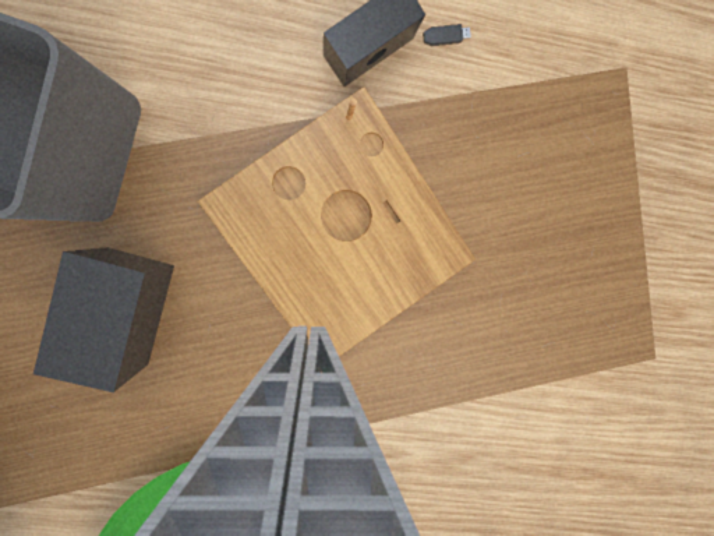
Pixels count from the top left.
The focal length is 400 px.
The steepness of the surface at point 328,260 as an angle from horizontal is 0°.
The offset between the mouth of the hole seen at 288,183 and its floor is 0.008 meters.
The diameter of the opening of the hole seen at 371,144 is 0.018 meters.
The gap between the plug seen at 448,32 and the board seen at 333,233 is 0.062 meters.
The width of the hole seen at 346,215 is 0.040 meters.
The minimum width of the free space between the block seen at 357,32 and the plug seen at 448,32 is 0.007 meters.
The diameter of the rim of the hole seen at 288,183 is 0.025 meters.
